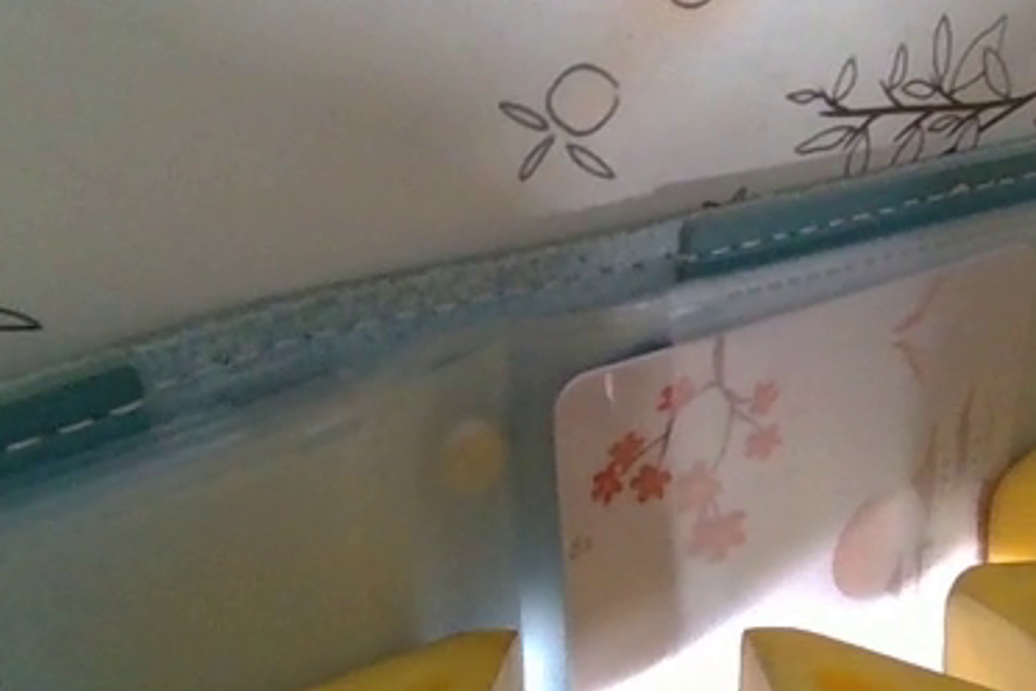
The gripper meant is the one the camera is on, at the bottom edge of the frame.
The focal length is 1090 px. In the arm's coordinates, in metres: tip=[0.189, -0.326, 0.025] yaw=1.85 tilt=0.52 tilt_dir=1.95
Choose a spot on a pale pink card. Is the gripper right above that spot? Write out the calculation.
Pale pink card: at (778, 444)
Going straight down, the gripper lands at: (606, 632)
Offset right in the picture ≈ 0.019 m
Offset up in the picture ≈ 0.013 m
Picture right, in the arm's axes = (cos(yaw), sin(yaw)) = (cos(1.85), sin(1.85)) = (-0.276, 0.961)
Picture up, in the arm's axes = (-sin(yaw), cos(yaw)) = (-0.961, -0.276)
Move = offset right * picture right + offset up * picture up = 0.019 * (-0.276, 0.961) + 0.013 * (-0.961, -0.276) = (-0.018, 0.015) m
New position = tip + move = (0.189, -0.326) + (-0.018, 0.015) = (0.171, -0.311) m
Distance to move = sqrt((-0.018)^2 + 0.015^2) = 0.023 m
Lined up (within 0.02 m)? 0.023 >= 0.02, so no
